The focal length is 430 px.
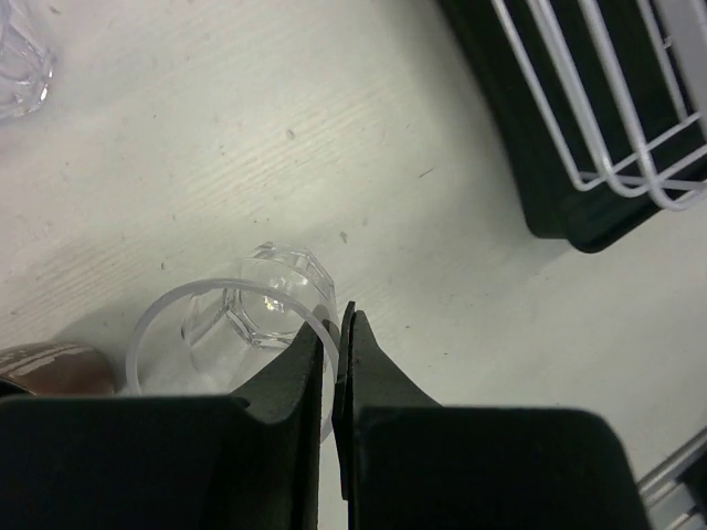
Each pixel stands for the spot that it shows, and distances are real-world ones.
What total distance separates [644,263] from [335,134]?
230mm

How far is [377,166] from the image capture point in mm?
252

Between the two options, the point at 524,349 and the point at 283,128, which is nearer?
the point at 283,128

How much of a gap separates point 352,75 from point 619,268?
21.8 centimetres

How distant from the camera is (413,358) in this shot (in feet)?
0.878

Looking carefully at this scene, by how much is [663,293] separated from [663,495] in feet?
0.494

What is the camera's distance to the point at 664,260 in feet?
0.985

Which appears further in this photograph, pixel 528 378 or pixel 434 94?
pixel 528 378

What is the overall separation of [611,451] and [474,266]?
23.7cm

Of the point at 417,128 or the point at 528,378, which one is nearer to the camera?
the point at 417,128

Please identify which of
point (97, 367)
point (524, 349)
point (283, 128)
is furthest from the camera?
point (524, 349)

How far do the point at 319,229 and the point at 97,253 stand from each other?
119mm

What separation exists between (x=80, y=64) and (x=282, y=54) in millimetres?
103

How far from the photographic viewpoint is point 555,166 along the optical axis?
0.224 m

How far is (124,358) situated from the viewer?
0.234 metres

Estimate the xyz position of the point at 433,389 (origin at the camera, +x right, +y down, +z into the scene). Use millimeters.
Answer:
(46, 76, 272)

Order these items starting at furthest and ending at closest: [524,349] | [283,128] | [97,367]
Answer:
[524,349], [283,128], [97,367]

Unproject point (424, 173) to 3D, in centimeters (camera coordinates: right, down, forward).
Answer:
(3.9, -5.7, 25.8)

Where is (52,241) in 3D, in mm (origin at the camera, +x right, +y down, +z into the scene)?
(-160, -14, 222)

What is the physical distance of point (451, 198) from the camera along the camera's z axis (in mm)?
263

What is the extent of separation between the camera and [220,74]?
0.756 ft

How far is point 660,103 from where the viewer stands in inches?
9.00

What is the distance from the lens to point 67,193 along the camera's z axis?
22.1cm
